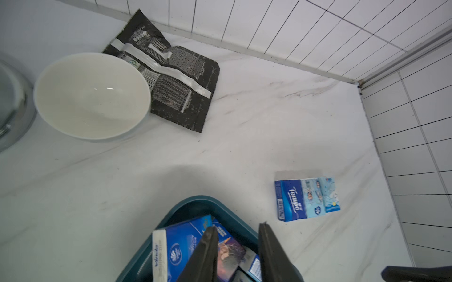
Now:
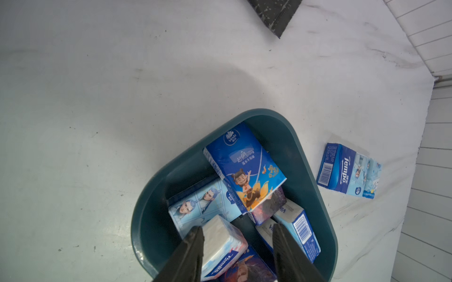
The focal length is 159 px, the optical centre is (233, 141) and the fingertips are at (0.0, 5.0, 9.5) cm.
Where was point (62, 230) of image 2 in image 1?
out of view
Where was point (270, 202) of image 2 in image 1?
[230, 258]
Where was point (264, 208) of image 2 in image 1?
[225, 266]
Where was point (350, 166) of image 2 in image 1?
[299, 193]
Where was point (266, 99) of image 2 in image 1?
[207, 175]
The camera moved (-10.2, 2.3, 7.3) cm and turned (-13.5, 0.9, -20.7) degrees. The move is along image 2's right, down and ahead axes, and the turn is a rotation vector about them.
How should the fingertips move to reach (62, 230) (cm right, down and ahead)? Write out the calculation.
In image 1: out of view, so can't triangulate
Depth by eye ≈ 14.0 cm
Right of the camera ≈ -15.1 cm
Down from the camera ≈ 7.4 cm
Offset = (right, down, depth) − fingertips = (-15.1, 7.4, 14.0) − (0.0, 5.0, 9.5) = (-15.1, 2.4, 4.5) cm
Would closing now pinch that exact spot? no
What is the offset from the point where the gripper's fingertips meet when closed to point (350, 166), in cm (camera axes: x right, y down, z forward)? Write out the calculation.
In image 1: (299, 193)
Lens distortion: small
Corrected for the turn = (299, 193) rotated by (13.5, -0.9, 20.7) degrees = (278, 172)
Shift in x = 278 − 350 = -72 px
Pixels from centre = 278 − 233 = 45 px
Depth = (focal length × move right − pixels from centre × move ahead) / shift = (159 × (-10.2) − 45 × 7.3) / (-72) = (-1621.8 − 328.5) / (-72) = -1950.3 / (-72) = 27.1 cm
Right of the camera ≈ 19.9 cm
Down from the camera ≈ 3.9 cm
Offset = (right, down, depth) − fingertips = (19.9, 3.9, 27.1) − (0.0, 5.0, 9.5) = (19.9, -1.1, 17.6) cm
Would closing now pinch that exact spot? no
